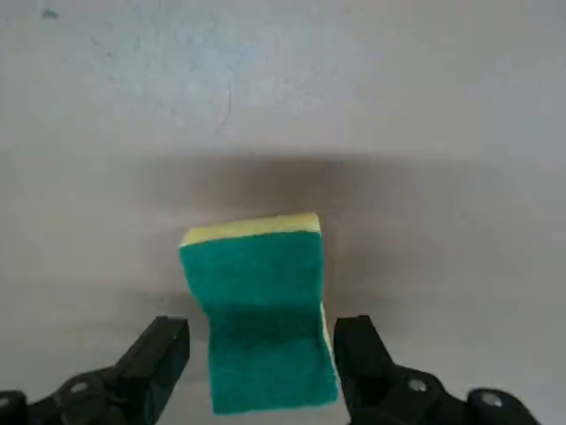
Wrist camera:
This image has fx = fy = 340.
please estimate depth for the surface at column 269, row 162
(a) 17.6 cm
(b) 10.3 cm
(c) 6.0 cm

a

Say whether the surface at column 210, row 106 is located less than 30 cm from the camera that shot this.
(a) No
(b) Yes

b

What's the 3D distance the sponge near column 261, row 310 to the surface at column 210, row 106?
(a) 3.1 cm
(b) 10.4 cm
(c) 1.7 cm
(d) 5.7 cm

b

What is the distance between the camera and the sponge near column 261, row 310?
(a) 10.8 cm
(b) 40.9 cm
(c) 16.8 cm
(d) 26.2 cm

c

